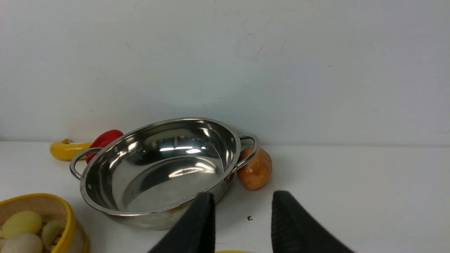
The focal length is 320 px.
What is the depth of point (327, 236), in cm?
8.4
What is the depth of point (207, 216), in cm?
9.5
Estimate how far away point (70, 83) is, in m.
0.72
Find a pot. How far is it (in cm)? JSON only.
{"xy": [167, 162], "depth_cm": 65.3}
